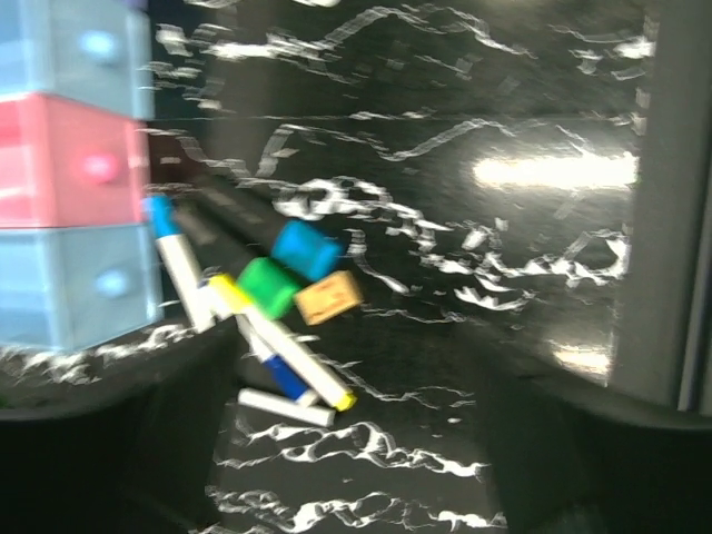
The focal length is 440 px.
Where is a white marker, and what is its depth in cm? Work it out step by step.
Position in the image: (171, 244)
Endpoints: (167, 267), (193, 256)
Size in the image = √((193 − 167)² + (267 − 256)²) = 28 px
True size ≈ 1.9 cm
Depth = focal length × true size / size in the image = 440 × 1.9 / 28 = 29.9 cm
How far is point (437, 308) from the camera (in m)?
0.26
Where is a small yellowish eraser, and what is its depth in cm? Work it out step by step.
Position in the image: (335, 294)
Endpoints: (301, 311), (355, 283)
Size in the image = √((355 − 301)² + (311 − 283)²) = 61 px
True size ≈ 3.8 cm
Depth = focal length × true size / size in the image = 440 × 3.8 / 61 = 27.4 cm
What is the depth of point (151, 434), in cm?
8.1
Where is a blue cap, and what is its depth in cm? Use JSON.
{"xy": [157, 205], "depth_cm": 30.3}
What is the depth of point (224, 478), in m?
0.32
